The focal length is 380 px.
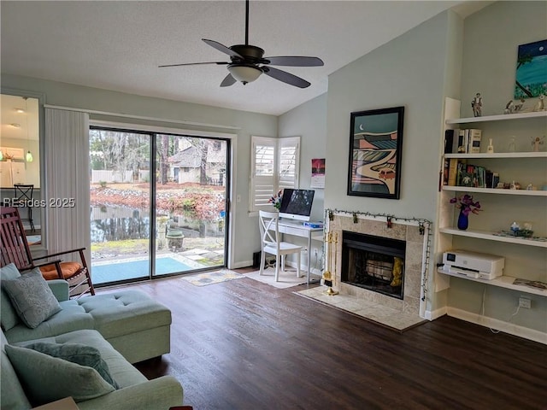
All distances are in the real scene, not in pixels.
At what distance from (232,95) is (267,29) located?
66.2 inches

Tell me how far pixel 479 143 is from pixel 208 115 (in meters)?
3.56

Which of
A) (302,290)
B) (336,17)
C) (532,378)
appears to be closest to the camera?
(532,378)

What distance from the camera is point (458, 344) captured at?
350cm

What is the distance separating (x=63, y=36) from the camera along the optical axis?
135 inches

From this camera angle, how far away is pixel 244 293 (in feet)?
15.8

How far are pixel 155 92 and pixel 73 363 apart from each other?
397cm

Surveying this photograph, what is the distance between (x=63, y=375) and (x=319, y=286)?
12.9 feet

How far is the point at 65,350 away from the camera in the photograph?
1.74m

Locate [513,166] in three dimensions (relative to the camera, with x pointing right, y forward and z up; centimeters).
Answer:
(238, 377, 39)

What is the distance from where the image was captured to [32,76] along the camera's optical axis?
13.5ft

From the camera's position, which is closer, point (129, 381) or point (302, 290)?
point (129, 381)

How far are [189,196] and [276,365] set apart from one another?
3196 millimetres

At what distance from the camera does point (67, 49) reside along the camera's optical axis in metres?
3.68

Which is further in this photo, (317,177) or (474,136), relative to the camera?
(317,177)

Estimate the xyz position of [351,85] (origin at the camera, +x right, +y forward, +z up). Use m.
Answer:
(0.97, 4.73, 1.48)

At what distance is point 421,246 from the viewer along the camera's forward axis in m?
4.08

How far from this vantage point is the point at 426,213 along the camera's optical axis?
404 cm

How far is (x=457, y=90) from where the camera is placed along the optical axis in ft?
13.3

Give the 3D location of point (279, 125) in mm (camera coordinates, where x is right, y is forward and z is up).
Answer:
(93, 6355, 1323)

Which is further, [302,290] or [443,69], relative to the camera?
[302,290]

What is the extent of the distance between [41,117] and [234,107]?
2565mm

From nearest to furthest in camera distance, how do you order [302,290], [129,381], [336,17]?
[129,381]
[336,17]
[302,290]
